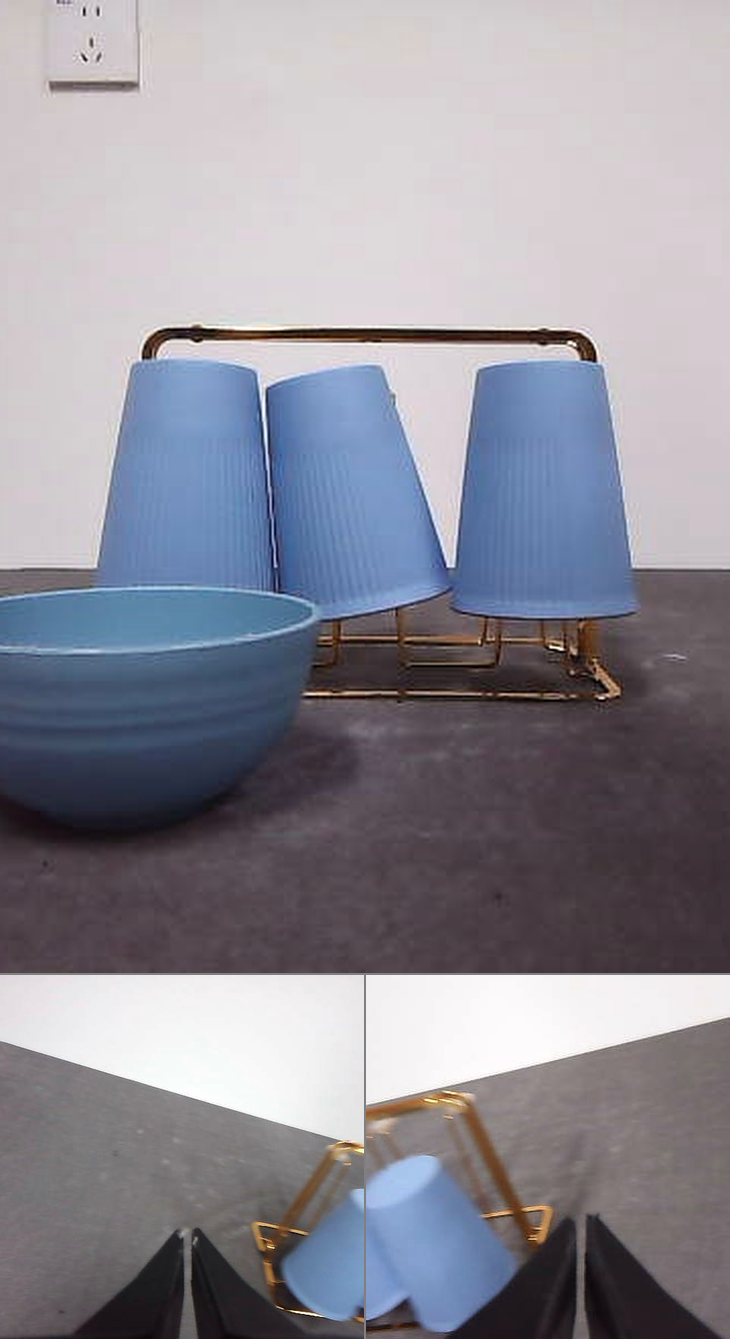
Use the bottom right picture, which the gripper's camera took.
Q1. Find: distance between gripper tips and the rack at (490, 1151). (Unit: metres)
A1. About 0.290 m.

